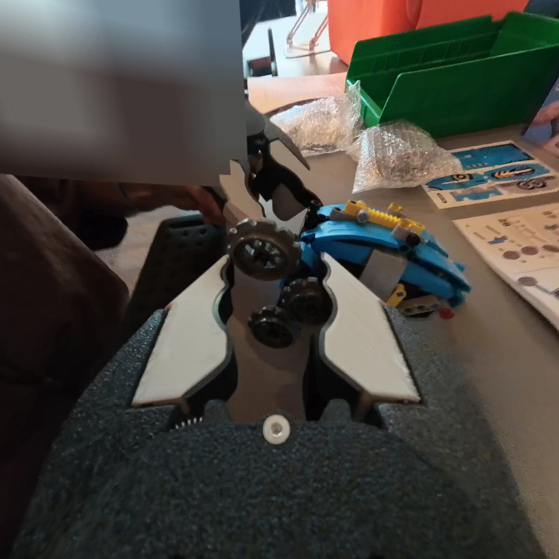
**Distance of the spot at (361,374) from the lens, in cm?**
6.7cm

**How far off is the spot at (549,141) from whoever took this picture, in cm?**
33.4cm

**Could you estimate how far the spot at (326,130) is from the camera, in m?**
0.404m

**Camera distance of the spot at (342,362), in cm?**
7.1cm

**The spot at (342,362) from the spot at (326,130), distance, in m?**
0.441m

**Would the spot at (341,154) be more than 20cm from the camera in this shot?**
yes

